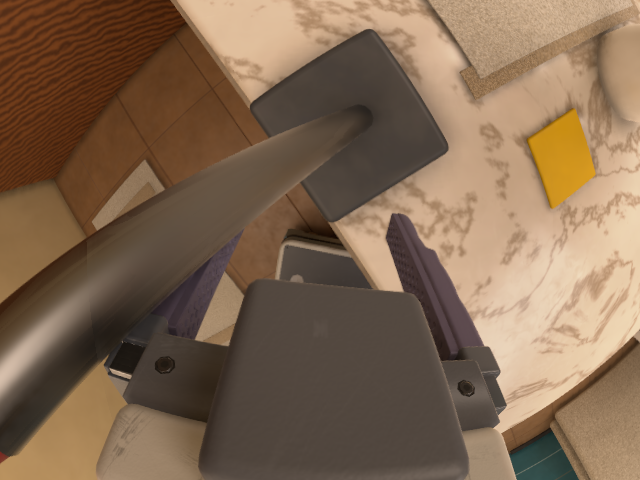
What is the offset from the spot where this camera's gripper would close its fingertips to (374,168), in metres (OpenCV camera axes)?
(0.056, -0.060, 0.126)

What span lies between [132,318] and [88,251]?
2.0 cm

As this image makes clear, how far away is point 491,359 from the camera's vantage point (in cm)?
7.5

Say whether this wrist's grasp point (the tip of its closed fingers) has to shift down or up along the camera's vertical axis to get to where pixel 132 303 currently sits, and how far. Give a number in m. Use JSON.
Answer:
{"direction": "down", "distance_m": 0.028}

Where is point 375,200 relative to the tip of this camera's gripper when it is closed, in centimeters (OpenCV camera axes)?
(6.6, -3.4, 17.7)

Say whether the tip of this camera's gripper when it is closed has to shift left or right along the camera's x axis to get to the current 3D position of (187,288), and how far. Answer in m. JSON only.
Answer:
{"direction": "left", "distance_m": 0.043}

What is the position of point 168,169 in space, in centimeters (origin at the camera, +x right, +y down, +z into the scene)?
(-70.8, -32.9, 124.0)

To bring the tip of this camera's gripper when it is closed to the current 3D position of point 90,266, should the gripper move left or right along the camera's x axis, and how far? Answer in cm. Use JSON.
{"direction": "left", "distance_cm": 5.2}

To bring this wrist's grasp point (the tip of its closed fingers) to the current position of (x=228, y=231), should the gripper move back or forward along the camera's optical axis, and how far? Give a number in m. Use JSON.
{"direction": "back", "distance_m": 0.073}

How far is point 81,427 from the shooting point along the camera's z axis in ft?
2.62

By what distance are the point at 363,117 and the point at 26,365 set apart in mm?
256

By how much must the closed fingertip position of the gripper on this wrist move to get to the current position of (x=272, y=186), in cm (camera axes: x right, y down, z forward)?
(-1.8, -0.8, -5.3)

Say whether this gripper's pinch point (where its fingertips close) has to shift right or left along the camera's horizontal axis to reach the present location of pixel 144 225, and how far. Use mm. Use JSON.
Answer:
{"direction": "left", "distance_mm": 45}

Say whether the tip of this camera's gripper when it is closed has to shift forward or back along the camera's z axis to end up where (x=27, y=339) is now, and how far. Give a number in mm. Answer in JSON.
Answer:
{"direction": "back", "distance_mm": 132}

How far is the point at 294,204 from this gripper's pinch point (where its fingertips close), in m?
1.12

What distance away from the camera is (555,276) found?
36.6 cm

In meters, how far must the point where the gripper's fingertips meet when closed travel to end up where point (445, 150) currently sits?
0.20

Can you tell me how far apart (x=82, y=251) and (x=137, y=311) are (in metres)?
0.02

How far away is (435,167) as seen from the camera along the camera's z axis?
0.33 metres

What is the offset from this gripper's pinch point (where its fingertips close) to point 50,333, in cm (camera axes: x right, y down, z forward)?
(-5.4, 3.2, -12.8)
